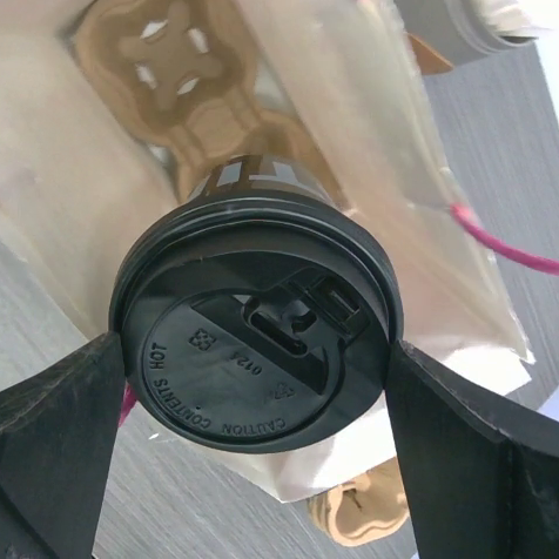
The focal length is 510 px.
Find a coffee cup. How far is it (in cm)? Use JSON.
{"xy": [255, 399], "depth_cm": 15.2}
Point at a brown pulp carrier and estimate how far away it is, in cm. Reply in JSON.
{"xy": [177, 54], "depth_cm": 33.2}
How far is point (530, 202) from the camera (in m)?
0.630
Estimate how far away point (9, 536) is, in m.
0.078
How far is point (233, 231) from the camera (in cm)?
13.3
